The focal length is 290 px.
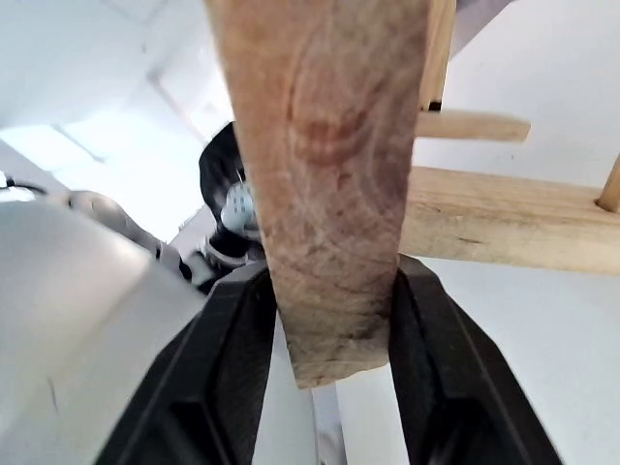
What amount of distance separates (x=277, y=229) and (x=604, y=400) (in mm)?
208

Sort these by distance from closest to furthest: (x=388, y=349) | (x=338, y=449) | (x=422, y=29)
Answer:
(x=422, y=29)
(x=388, y=349)
(x=338, y=449)

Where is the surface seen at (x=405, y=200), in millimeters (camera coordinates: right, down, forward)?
(19, -10, 65)

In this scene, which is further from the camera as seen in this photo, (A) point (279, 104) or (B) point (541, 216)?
(B) point (541, 216)

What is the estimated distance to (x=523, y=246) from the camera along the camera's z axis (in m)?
0.10

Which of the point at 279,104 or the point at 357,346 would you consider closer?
the point at 279,104

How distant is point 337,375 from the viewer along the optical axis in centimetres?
9.8

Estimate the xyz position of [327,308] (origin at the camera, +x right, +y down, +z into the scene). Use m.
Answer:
(0.003, 0.017, 0.080)

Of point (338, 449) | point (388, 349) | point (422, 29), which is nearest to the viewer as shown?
point (422, 29)

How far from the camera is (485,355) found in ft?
0.20

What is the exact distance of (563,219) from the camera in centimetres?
10.1

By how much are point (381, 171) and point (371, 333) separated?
4.8 cm

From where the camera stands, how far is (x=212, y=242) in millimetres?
394

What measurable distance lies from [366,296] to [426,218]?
0.124 feet

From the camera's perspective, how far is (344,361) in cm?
9.4

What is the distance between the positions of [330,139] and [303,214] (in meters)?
0.02

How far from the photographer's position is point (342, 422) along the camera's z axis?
282 millimetres

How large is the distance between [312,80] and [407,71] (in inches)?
0.69

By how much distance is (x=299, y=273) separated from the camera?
73 millimetres

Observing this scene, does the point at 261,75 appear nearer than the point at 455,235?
Yes

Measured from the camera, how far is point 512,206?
10.4 cm

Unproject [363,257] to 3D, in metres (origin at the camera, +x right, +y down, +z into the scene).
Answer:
(0.011, 0.002, 0.070)
